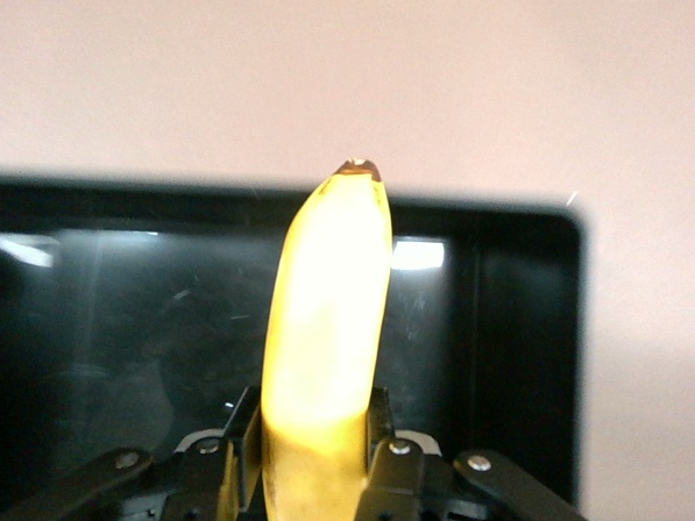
**Question:** Based on this photo, what's the distance between the banana at (330,301) and pixel (480,333) (centimetres)? Leave out the unit.
**Answer:** 17.2

**Question:** Now find how far pixel (552,465) is from pixel (422,326). Use centimetres. Leave out the unit.
**Answer:** 10.1

**Question:** So how far away from us is the banana at (330,301) in this picture (centimetres)? Leave out the unit.
**Answer:** 13.1

**Question:** From where the camera sits, does pixel (552,465) lie nearer than pixel (229,280)?
**Answer:** Yes.

**Question:** If you measured straight from pixel (503,452) to pixel (561,115) with a ruler, what would you get (centimetres)? Leave out the unit.
**Answer:** 21.2

